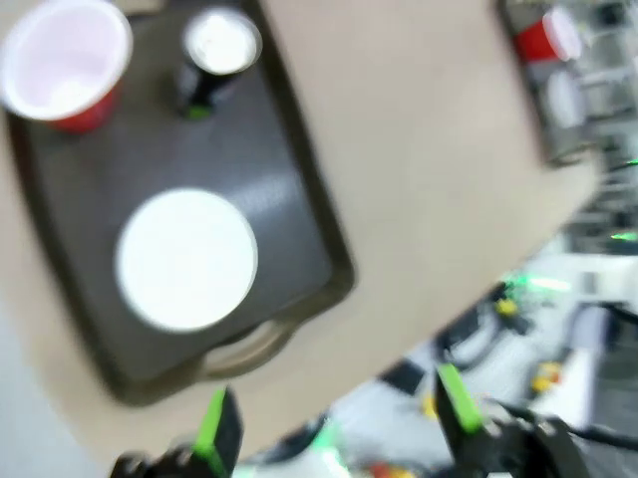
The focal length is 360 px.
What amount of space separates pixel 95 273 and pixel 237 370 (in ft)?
0.55

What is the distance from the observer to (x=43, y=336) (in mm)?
270

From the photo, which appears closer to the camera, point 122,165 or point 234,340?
point 122,165

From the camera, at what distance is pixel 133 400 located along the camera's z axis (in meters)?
0.29

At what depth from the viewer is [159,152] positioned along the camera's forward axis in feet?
1.04

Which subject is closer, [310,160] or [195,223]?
[195,223]

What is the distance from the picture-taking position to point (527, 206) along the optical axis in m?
0.60

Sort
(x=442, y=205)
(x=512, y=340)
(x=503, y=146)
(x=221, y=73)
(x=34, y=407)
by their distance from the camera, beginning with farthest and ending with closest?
(x=512, y=340)
(x=503, y=146)
(x=442, y=205)
(x=34, y=407)
(x=221, y=73)

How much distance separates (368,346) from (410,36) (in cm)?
43.5

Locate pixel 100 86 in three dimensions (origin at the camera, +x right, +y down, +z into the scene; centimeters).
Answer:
(-14.9, -10.8, 19.8)

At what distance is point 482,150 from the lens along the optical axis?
20.81 inches

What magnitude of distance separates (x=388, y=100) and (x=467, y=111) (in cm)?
16.0

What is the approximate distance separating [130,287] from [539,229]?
0.69 m

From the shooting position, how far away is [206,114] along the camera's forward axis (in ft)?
1.04

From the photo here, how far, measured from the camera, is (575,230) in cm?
241.9

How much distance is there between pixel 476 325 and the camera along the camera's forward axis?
735 mm

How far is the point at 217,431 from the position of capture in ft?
0.32

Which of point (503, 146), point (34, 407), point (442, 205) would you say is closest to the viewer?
point (34, 407)

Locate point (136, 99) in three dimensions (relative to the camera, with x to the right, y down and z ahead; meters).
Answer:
(-0.178, -0.142, 0.302)

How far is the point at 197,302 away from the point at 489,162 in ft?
1.61

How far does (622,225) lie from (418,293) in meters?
2.67

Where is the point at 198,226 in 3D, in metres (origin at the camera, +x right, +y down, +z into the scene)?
(-0.099, -0.015, 0.289)
